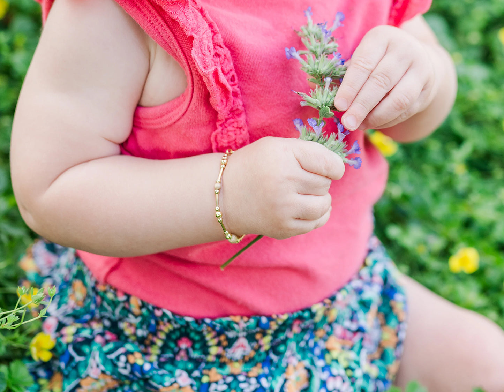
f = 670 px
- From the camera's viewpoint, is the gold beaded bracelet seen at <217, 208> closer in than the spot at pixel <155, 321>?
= Yes
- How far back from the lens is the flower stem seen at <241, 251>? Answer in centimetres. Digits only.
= 29.9
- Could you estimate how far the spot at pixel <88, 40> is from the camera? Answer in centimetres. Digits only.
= 27.4
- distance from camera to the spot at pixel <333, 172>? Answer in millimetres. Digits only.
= 272
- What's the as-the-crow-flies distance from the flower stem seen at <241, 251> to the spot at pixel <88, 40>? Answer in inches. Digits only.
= 4.4
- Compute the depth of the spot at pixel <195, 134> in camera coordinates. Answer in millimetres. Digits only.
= 296
